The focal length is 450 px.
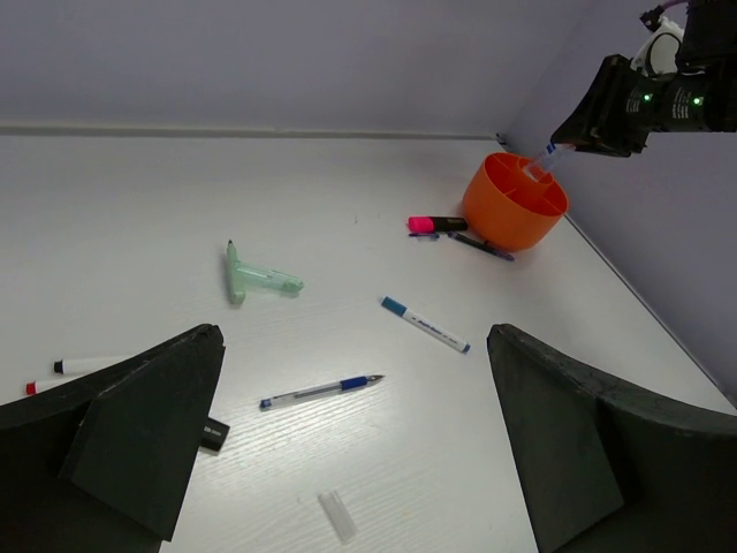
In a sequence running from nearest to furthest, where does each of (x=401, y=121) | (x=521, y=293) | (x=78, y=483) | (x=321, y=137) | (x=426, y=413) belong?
(x=78, y=483)
(x=426, y=413)
(x=521, y=293)
(x=321, y=137)
(x=401, y=121)

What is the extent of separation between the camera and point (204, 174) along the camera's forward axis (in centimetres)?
59.8

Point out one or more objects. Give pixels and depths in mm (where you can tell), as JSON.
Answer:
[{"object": "small clear cap", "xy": [337, 515]}, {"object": "blue pen", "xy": [323, 392], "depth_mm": 461}]

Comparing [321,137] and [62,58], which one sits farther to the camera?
[321,137]

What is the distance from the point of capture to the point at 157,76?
0.599m

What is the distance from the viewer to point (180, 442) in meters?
0.118

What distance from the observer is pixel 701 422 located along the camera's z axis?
0.066 meters

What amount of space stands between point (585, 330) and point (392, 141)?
0.461m

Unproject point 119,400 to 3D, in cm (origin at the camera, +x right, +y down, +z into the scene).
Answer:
(-5.1, 2.4, 9.1)

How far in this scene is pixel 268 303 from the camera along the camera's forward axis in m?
0.506

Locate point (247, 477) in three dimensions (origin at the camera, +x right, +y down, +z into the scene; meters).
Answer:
(-0.108, 0.168, 0.386)

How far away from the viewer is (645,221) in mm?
810

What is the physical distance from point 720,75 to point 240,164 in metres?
0.559

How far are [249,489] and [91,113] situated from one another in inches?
21.00

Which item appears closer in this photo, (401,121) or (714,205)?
(714,205)

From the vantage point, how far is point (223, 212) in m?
0.567

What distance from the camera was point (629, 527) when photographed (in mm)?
72

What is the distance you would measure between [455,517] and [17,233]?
1.700 ft
